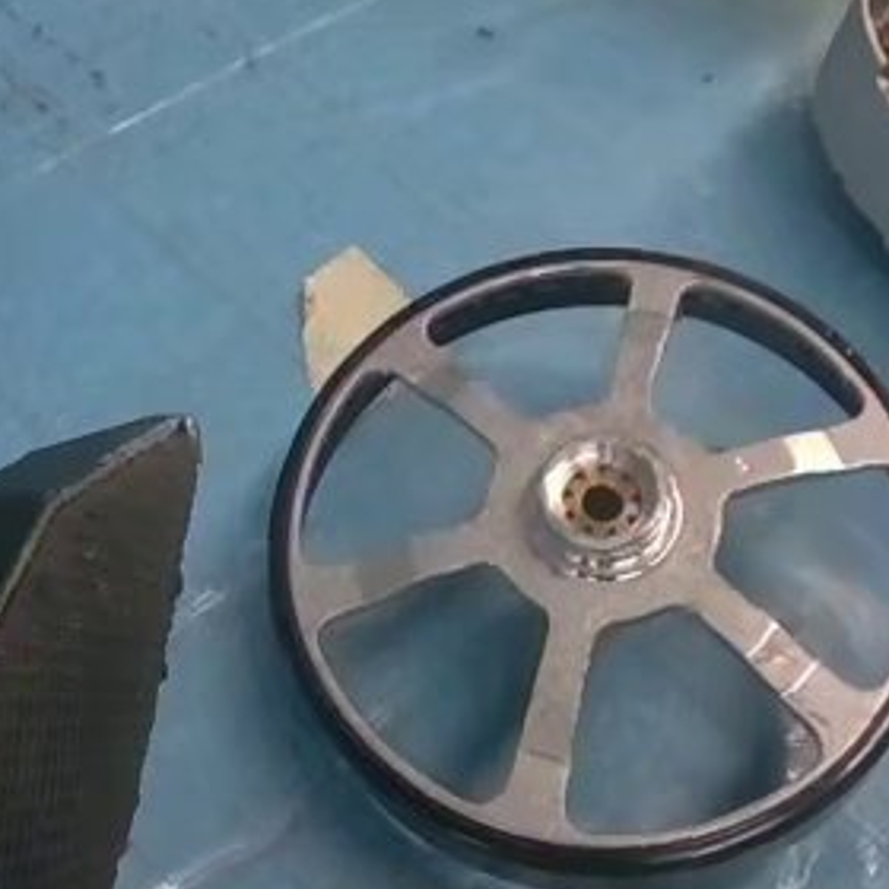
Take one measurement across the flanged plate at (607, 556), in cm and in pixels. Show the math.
Actual size ≈ 8.2 cm
Opposite edges: (469, 279), (753, 847)
Apparent size = √((753 - 469)² + (847 - 279)²) = 635 px
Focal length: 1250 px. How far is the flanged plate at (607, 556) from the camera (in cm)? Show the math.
Depth = focal length · actual size / apparent size = 1250 · 8.2 / 635 = 16.1 cm
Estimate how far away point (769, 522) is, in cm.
19.1
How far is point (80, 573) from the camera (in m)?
0.080
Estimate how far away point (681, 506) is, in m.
0.156
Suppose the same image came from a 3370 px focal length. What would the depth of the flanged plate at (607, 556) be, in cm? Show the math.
Depth = focal length · actual size / apparent size = 3370 · 8.2 / 635 = 43.5 cm
